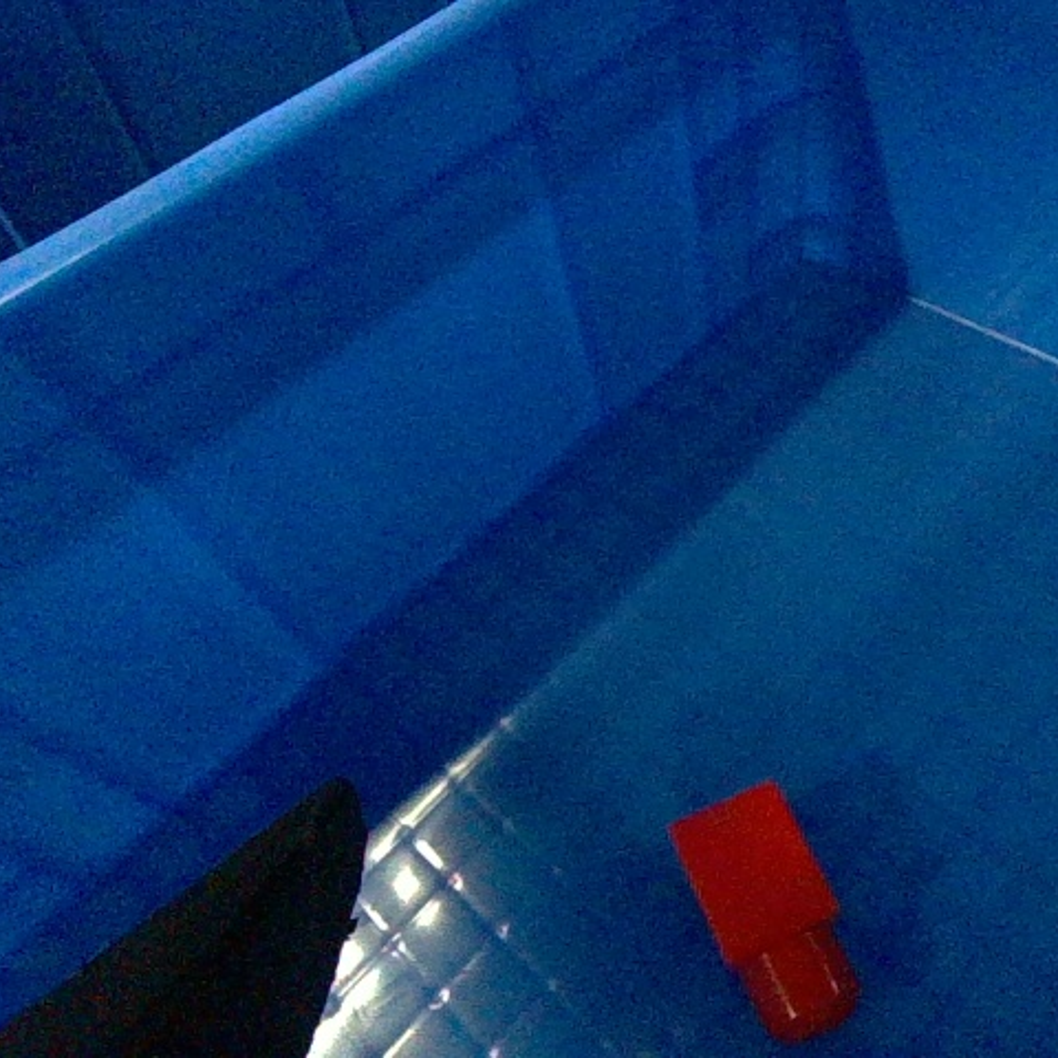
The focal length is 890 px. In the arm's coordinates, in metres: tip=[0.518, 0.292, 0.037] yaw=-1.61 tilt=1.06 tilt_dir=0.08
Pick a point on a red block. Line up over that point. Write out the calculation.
Red block: pixel (759, 904)
Going straight down, the gripper lands at: (803, 912)
Error right in the picture ≈ -0.011 m
Error up in the picture ≈ 0.002 m
Picture right, in the arm's axes = (cos(yaw), sin(yaw)) = (cos(-1.61), sin(-1.61)) = (-0.039, -0.999)
Picture up, in the arm's axes = (-sin(yaw), cos(yaw)) = (0.999, -0.039)
Move = error right × picture right + error up × picture up = -0.011 × (-0.039, -0.999) + 0.002 × (0.999, -0.039) = (0.002, 0.011) m
New position = tip + move = (0.518, 0.292) + (0.002, 0.011) = (0.520, 0.303) m
Length of the move = √(0.002² + 0.011²) = 0.011 m
Lined up already (within 0.02 m)? 0.011 < 0.02, so yes
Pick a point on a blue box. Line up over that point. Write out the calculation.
Blue box: pixel (272, 508)
Going straight down, the gripper lands at: (803, 912)
Error right in the picture ≈ -0.138 m
Error up in the picture ≈ 0.101 m
Picture right, in the arm's axes = (cos(yaw), sin(yaw)) = (cos(-1.61), sin(-1.61)) = (-0.039, -0.999)
Picture up, in the arm's axes = (-sin(yaw), cos(yaw)) = (0.999, -0.039)
Move = error right × picture right + error up × picture up = -0.138 × (-0.039, -0.999) + 0.101 × (0.999, -0.039) = (0.106, 0.134) m
New position = tip + move = (0.518, 0.292) + (0.106, 0.134) = (0.624, 0.426) m
Length of the move = √(0.106² + 0.134²) = 0.171 m
Lined up already (within 0.02 m)? 0.171 ≥ 0.02, so no
